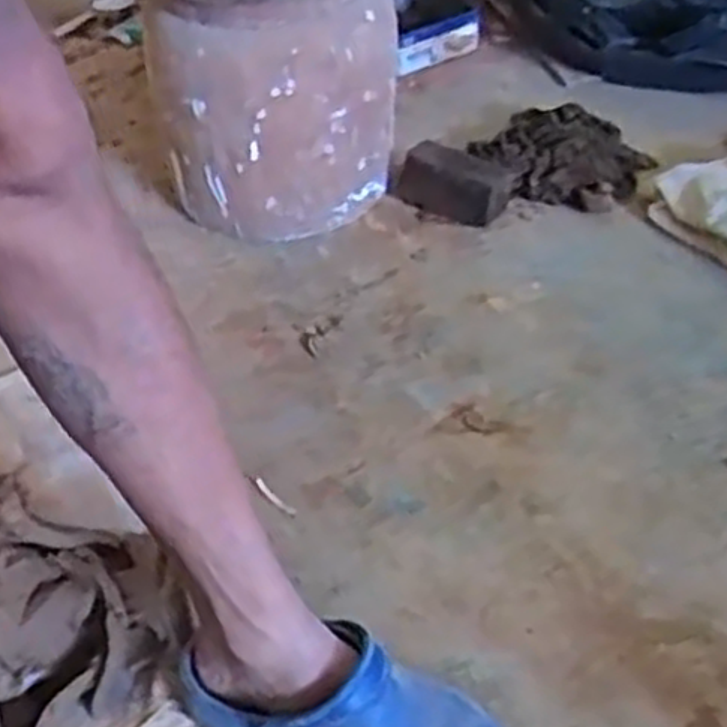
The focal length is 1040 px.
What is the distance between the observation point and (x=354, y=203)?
1183 mm

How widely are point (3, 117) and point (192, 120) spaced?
2.139 ft

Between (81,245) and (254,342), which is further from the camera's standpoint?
(254,342)

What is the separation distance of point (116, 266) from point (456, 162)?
734 mm

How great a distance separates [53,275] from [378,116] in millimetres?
701

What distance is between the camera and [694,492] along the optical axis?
0.91m

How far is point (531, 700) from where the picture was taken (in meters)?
0.76

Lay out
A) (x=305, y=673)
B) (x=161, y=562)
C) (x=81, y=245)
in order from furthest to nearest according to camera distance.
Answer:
(x=161, y=562) > (x=305, y=673) > (x=81, y=245)

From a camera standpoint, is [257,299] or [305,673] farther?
[257,299]

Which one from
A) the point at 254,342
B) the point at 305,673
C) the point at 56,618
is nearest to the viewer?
the point at 305,673

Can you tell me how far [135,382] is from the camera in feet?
1.92

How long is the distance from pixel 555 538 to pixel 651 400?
184 mm

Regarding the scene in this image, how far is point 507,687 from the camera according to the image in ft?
2.53

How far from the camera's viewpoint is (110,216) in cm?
54.9

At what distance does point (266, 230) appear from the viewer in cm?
116.6

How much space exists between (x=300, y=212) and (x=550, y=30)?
496 millimetres

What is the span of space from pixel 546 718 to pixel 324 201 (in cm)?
61.6

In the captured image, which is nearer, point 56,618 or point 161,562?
point 56,618

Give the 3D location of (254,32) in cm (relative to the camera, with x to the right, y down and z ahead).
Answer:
(-11.0, -32.6, 102.9)

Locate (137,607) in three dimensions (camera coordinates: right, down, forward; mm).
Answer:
(-169, 182, 756)

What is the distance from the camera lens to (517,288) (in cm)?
110.4

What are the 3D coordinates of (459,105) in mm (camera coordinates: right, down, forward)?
(120, -330, 1360)

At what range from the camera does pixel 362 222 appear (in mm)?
1204
